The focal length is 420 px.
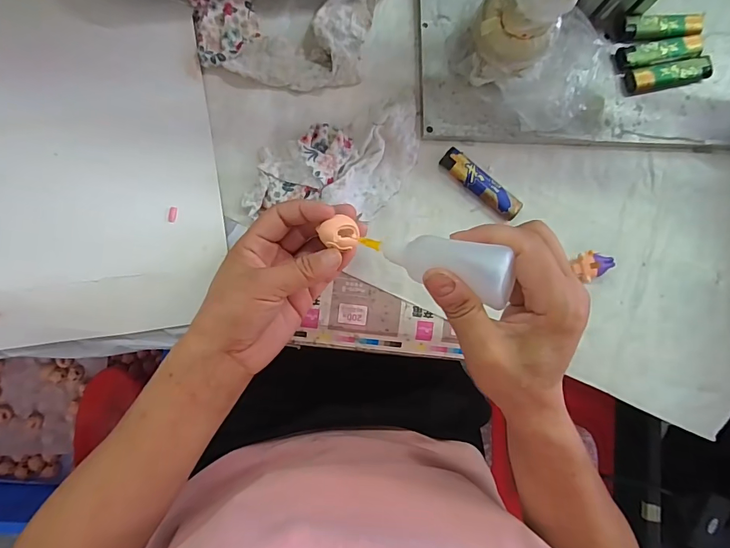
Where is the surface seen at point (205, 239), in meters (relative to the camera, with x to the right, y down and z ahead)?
(-0.127, -0.028, 0.337)

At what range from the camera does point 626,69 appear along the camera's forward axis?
1.253 ft

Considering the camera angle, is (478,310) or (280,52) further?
(280,52)

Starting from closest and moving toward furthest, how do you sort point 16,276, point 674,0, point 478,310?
point 478,310 < point 16,276 < point 674,0

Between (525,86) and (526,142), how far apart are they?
0.048 meters

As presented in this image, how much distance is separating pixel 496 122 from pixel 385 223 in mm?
134

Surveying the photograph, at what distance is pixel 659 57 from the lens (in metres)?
0.380

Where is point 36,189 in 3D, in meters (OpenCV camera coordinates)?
(-0.249, -0.064, 0.319)

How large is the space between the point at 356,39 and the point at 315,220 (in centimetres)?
18.4

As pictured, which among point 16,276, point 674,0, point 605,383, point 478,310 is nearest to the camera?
point 478,310

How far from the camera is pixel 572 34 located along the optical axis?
372 mm

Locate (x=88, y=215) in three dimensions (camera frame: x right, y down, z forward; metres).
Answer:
(-0.211, -0.045, 0.322)

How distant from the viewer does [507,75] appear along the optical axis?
36.0 cm

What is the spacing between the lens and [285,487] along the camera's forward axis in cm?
31.0

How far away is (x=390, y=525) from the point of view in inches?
11.42

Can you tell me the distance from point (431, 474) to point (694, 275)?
0.298 m

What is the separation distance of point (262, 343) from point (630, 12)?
43.5cm

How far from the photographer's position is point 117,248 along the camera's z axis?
323 mm

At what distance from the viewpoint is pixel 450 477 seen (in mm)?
352

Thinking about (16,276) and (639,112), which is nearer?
(16,276)

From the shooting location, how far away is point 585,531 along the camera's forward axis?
289mm

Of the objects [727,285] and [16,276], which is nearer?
[16,276]

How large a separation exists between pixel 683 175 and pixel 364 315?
0.325m
